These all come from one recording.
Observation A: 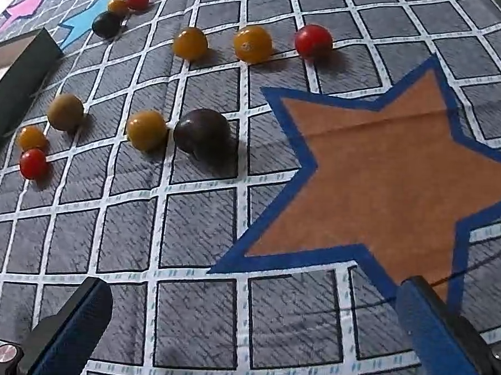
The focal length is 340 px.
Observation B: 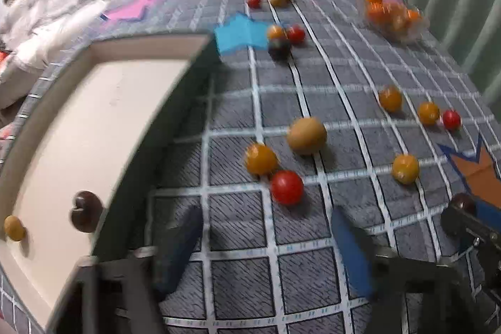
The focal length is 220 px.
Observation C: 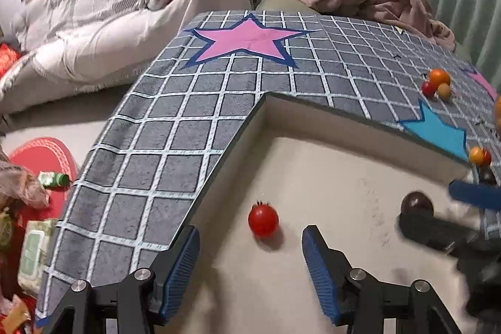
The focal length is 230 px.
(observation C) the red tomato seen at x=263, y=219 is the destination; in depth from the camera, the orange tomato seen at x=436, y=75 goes closer
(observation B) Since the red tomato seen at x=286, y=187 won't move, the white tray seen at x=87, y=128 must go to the right in the image to meet it.
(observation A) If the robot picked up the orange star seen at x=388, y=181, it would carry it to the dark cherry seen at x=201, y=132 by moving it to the left in the frame.
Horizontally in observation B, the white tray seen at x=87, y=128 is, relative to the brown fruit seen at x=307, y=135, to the left.
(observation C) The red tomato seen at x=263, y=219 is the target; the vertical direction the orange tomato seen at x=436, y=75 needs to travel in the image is down.
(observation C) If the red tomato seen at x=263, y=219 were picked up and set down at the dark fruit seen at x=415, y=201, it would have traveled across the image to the right.
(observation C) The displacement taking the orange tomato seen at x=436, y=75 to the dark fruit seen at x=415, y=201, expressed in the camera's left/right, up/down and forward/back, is 17.2cm left, 17.2cm down and 11.3cm back.
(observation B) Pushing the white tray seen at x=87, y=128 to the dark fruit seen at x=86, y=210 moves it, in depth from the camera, closer
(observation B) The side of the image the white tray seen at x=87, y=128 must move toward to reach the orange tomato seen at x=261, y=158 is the right.
